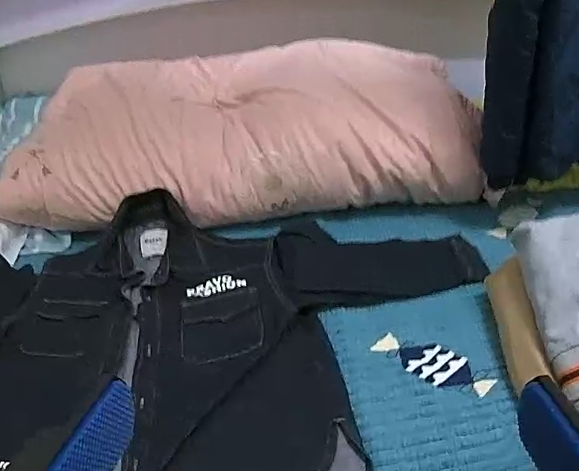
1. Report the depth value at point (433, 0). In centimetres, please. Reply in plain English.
Point (433, 0) has a depth from the camera of 122.5cm.
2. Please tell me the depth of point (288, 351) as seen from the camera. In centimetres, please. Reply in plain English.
From where the picture was taken, point (288, 351) is about 62.8cm away.
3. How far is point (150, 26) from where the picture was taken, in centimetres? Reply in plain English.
From the viewpoint of this photo, point (150, 26) is 125.4cm away.
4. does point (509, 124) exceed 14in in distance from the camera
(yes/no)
Yes
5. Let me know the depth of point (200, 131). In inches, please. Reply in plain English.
From the lens, point (200, 131) is about 34.4in away.
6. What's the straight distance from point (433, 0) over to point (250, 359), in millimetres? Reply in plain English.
As the crow flies, point (433, 0) to point (250, 359) is 1133mm.
